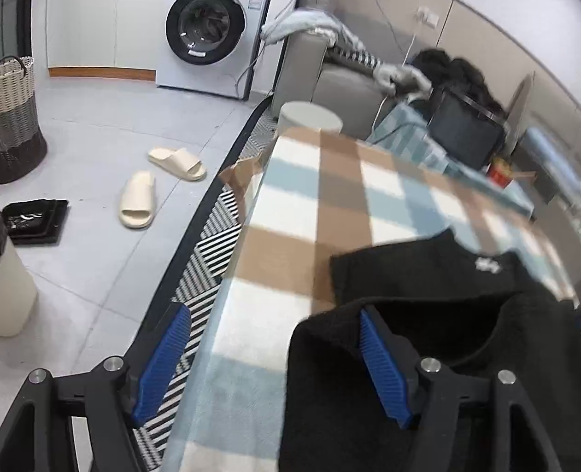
Between the spot at pixel [467, 58] and the spot at pixel [487, 212], the object deeper in the scene is the spot at pixel [467, 58].
The estimated depth of the spot at pixel [98, 105] from the camera is 52.2 inches.
The spot at pixel [349, 398] sits 6.7 inches from the camera.
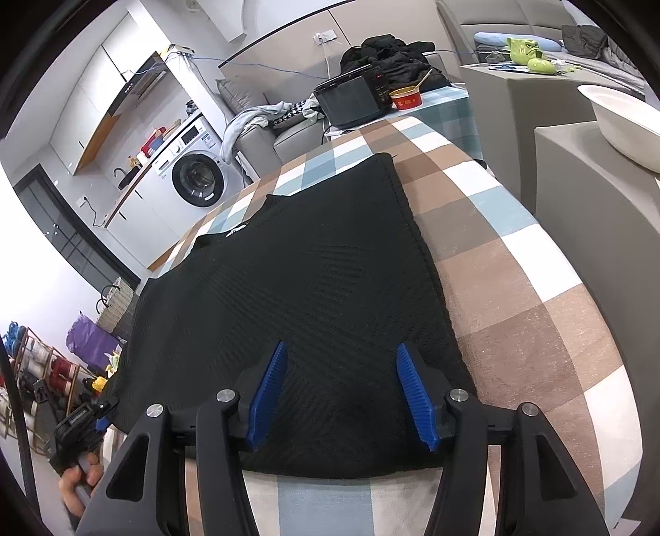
Between the spot at pixel [150, 212] and the spot at pixel [554, 301], the object deeper in the scene is the spot at pixel [150, 212].
The estimated depth of the spot at pixel [171, 229] from the camera is 85.4 inches.
The spot at pixel [300, 290] sits 8.6 inches from the camera.
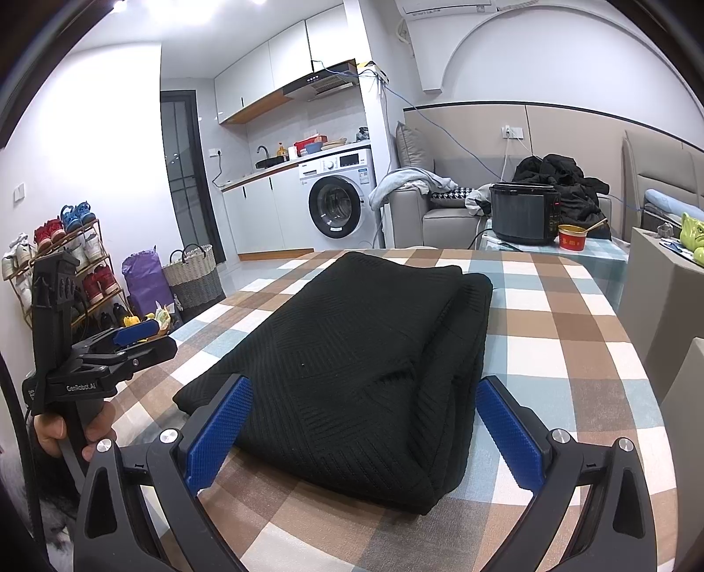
Between the spot at pixel [248, 205] and the spot at pixel [449, 134], the object deeper in the scene is the spot at pixel [248, 205].
The estimated depth of the spot at pixel [358, 111] from the camera is 87.7 inches.
The spot at pixel [524, 430] sits 2.6 inches from the camera.
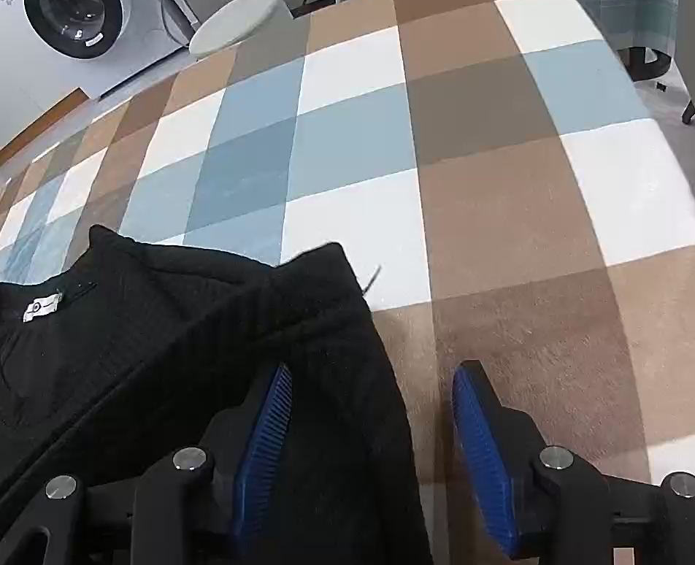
Between the spot at pixel [544, 501] and the spot at pixel [450, 144], the object deeper in the scene is the spot at pixel [450, 144].
The estimated depth of the spot at pixel [666, 492] from the camera is 2.4 inches.
The spot at pixel [394, 150] sits 8.2 inches from the camera.
